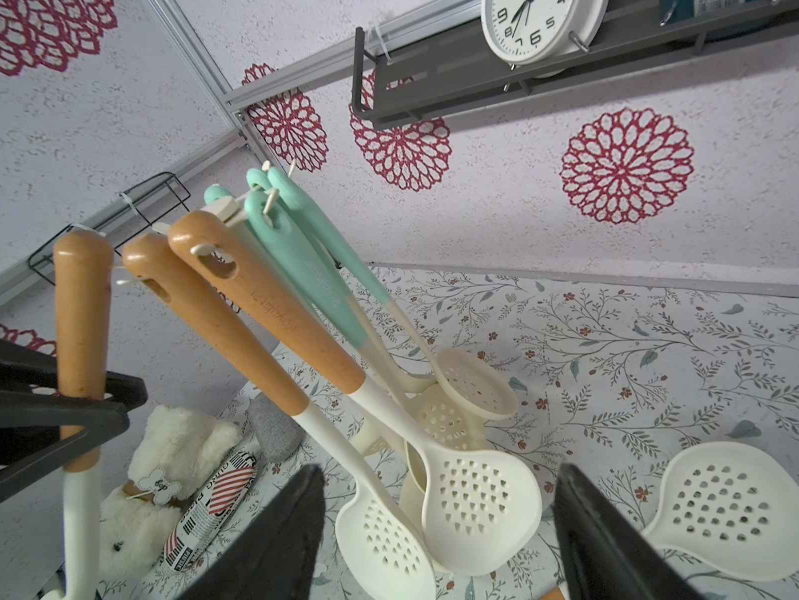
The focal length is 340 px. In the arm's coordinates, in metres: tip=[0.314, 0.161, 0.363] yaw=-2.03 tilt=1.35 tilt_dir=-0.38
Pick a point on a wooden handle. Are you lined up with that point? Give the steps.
Wooden handle: at (244, 280)
Spot straight below the gripper: below the image
Gap right in the image: about -0.085 m
Gap up in the image: about 0.083 m
Image right, in the arm's axes = (cos(yaw), sin(yaw)) = (cos(-2.03), sin(-2.03)) = (-0.443, -0.896)
Image up, in the arm's axes = (-sin(yaw), cos(yaw)) = (0.896, -0.443)
Move = gap right * image right + gap up * image up = -0.085 * (-0.443, -0.896) + 0.083 * (0.896, -0.443) = (0.112, 0.039) m
Goal = tip + move = (0.314, 0.161) + (0.112, 0.039) = (0.426, 0.200) m
Length of the move = sqrt(0.112^2 + 0.039^2) = 0.119 m
Lined up (within 0.02 m)? 0.119 >= 0.02, so no
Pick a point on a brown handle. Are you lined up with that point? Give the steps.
Brown handle: at (81, 251)
Spot straight below the gripper: below the image
Gap right in the image: about -0.148 m
Gap up in the image: about 0.087 m
Image right, in the arm's axes = (cos(yaw), sin(yaw)) = (cos(-2.03), sin(-2.03)) = (-0.443, -0.896)
Image up, in the arm's axes = (-sin(yaw), cos(yaw)) = (0.896, -0.443)
Move = gap right * image right + gap up * image up = -0.148 * (-0.443, -0.896) + 0.087 * (0.896, -0.443) = (0.144, 0.094) m
Goal = tip + move = (0.314, 0.161) + (0.144, 0.094) = (0.458, 0.255) m
Length of the move = sqrt(0.144^2 + 0.094^2) = 0.172 m
Lined up (within 0.02 m)? 0.172 >= 0.02, so no
